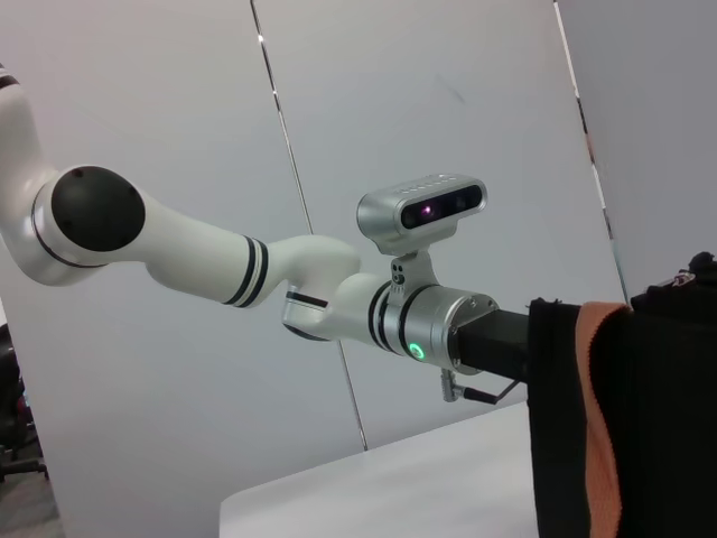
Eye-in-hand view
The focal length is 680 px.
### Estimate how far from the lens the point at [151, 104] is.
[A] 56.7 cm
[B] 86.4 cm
B

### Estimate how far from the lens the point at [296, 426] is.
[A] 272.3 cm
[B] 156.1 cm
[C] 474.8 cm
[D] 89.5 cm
D

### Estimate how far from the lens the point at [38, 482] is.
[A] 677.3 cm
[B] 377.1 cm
B

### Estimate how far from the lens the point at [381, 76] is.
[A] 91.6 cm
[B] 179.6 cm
A

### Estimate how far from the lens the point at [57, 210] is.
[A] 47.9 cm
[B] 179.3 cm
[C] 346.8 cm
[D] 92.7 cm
A

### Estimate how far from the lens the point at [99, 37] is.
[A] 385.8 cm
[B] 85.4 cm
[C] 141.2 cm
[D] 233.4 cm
B

